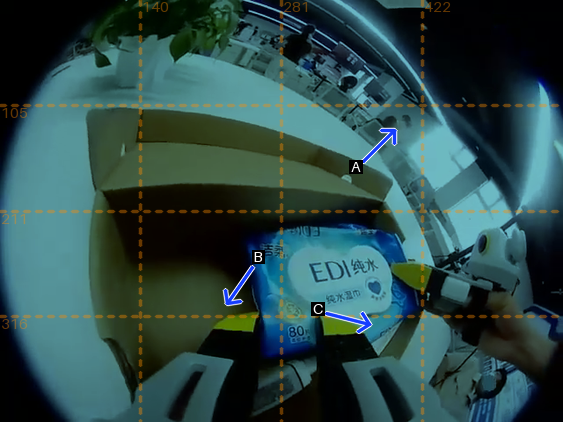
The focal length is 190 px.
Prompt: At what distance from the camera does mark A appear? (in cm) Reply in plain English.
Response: Somewhere near 238.2 centimetres.

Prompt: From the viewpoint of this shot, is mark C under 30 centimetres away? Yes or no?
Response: Yes

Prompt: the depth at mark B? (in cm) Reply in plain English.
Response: The camera is 14.2 centimetres from mark B.

